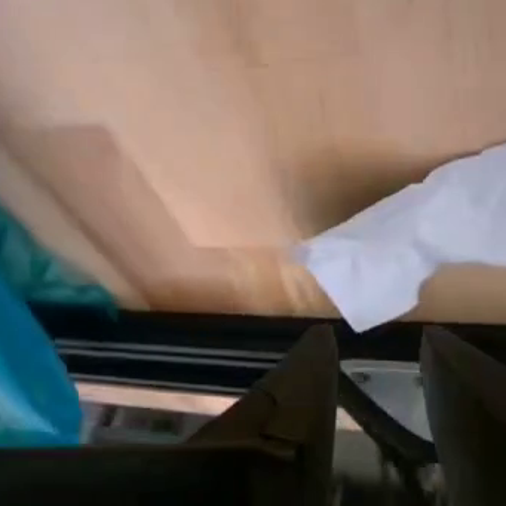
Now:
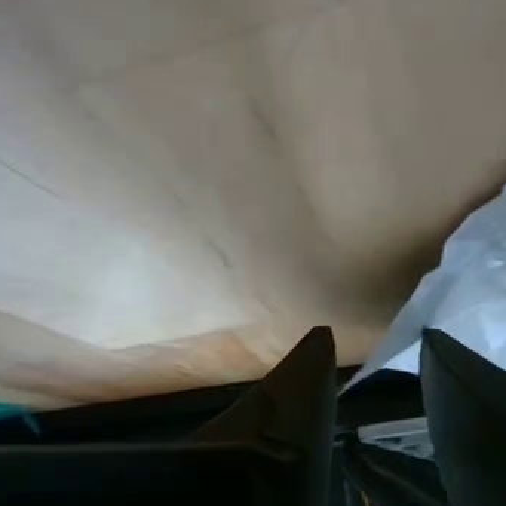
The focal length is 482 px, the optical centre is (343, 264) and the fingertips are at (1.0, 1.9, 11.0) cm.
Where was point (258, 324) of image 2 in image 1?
[290, 250]
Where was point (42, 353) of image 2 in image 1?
[154, 239]
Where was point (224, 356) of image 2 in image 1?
[262, 279]
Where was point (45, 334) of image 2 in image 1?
[165, 220]
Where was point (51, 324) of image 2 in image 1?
[174, 209]
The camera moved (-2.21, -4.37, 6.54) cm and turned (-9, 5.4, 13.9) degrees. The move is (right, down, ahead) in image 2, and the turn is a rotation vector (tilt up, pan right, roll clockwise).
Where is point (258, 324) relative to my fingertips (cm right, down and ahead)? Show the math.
Match in image 1: (290, 250)
Lens distortion: small
Without the rotation = (290, 250) rotated by (9, -5.4, -13.9) degrees = (231, 192)
Parallax in y = 192 − 324 = -132 px
Pixels from centre = 192 − 264 = -72 px
Depth = (focal length × move down − pixels from centre × move ahead) / parallax = (482 × (-4.37) − (-72) × 6.54) / (-132) = (-2106.34 − (-470.88)) / (-132) = -1635.46 / (-132) = 12.4 cm
Right of the camera = (x − centre x) × depth / focal length = (258 − 343) × 12.4 / 482 = -2.2 cm
Down from the camera = (y − centre y) × depth / focal length = (324 − 264) × 12.4 / 482 = 1.5 cm
From the fingertips = (right, down, depth) − fingertips = (-2.2, 1.5, 12.4) − (1.0, 1.9, 11.0) = (-3.2, -0.4, 1.4) cm
Is that point where the fingertips would close? maybe
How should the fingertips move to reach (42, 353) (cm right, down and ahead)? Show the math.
Match in image 1: (154, 239)
Lens distortion: small
Without the rotation = (154, 239) rotated by (9, -5.4, -13.9) degrees = (87, 215)
Parallax in y = 215 − 353 = -138 px
Pixels from centre = 215 − 264 = -49 px
Depth = (focal length × move down − pixels from centre × move ahead) / parallax = (482 × (-4.37) − (-49) × 6.54) / (-138) = (-2106.34 − (-320.46)) / (-138) = -1785.88 / (-138) = 12.9 cm
Right of the camera = (x − centre x) × depth / focal length = (42 − 343) × 12.9 / 482 = -8.1 cm
Down from the camera = (y − centre y) × depth / focal length = (353 − 264) × 12.9 / 482 = 2.4 cm
From the fingertips = (right, down, depth) − fingertips = (-8.1, 2.4, 12.9) − (1.0, 1.9, 11.0) = (-9.1, 0.5, 1.9) cm
Is that point where the fingertips would close? no
